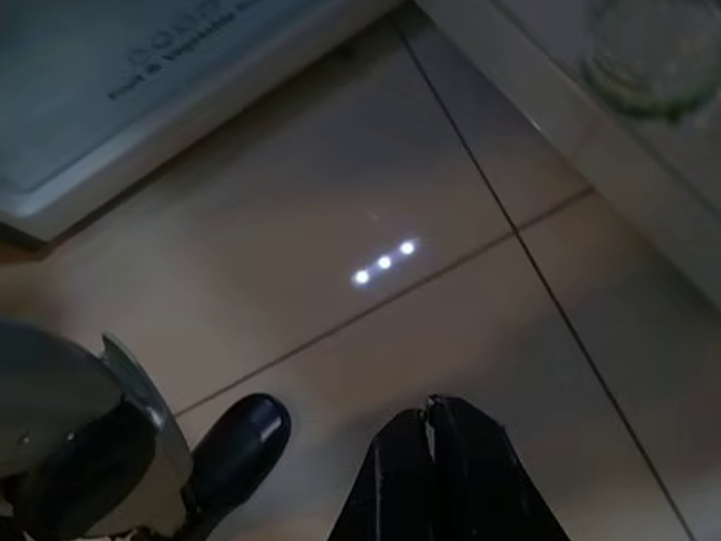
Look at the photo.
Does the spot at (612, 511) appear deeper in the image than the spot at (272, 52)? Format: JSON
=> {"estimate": false}
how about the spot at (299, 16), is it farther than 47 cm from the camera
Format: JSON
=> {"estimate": true}
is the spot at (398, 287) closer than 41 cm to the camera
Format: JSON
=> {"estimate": false}
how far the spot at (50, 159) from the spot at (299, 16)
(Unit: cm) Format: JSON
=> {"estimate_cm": 28.3}
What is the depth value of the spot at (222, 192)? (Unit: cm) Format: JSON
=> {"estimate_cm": 83.9}
